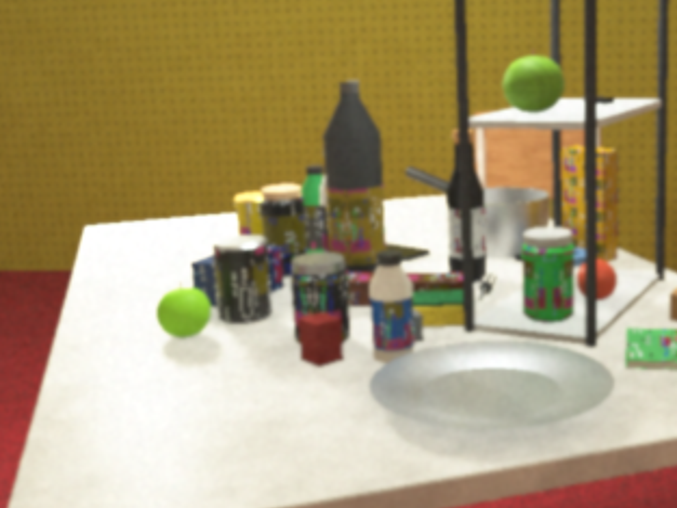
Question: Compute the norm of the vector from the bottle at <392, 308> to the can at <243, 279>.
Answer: Around 27 centimeters

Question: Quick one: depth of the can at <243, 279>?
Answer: Around 129 centimeters

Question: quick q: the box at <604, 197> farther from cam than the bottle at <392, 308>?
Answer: Yep

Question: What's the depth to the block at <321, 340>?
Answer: Around 112 centimeters

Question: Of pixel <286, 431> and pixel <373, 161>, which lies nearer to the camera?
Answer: Pixel <286, 431>

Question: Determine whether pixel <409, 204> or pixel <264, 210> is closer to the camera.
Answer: Pixel <264, 210>

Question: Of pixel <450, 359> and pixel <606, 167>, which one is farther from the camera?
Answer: Pixel <606, 167>

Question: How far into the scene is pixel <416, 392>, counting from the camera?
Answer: Around 101 centimeters

